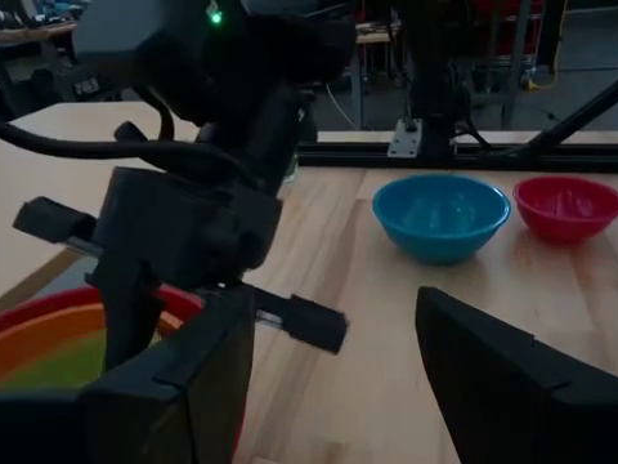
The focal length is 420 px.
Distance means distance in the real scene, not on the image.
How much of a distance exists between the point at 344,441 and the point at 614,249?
394 mm

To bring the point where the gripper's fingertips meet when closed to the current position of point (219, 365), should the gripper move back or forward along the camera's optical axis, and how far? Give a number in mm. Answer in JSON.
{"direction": "back", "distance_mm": 39}

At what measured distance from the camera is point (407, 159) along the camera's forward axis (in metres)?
0.721

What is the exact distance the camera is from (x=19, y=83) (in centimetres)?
336.3

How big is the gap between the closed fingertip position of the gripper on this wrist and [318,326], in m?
0.103

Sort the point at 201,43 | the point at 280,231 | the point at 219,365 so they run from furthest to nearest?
the point at 280,231 > the point at 201,43 > the point at 219,365

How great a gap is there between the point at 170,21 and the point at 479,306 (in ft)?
1.269

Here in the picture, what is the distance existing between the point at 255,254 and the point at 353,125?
314.4 cm

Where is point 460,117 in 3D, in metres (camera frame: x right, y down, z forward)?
(0.239, -0.180, 0.659)

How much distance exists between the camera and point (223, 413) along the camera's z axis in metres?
0.074

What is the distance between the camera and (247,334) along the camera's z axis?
0.303 ft

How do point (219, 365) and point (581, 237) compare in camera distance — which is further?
point (581, 237)

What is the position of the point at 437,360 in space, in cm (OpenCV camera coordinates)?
(2.9, 2.9, 9.4)

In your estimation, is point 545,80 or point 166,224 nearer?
point 166,224

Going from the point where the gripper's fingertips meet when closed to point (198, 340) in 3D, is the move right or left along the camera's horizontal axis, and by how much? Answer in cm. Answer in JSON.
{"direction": "left", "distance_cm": 2.9}

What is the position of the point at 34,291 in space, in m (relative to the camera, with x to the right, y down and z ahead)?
(-0.333, 0.073, 0.498)

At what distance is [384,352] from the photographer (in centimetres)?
39.3

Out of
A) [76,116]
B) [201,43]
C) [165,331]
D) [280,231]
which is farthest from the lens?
[76,116]

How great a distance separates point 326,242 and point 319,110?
124.77 inches

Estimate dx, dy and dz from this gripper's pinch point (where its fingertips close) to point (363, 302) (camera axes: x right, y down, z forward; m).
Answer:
(0.050, 0.056, 0.346)

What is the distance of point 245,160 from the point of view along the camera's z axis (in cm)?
22.5

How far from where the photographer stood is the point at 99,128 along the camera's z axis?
987 mm

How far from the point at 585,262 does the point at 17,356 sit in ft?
1.857

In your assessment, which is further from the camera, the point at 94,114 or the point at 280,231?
the point at 94,114

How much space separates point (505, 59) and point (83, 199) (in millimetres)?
3477

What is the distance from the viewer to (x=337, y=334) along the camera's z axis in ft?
0.682

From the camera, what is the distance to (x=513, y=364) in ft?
0.221
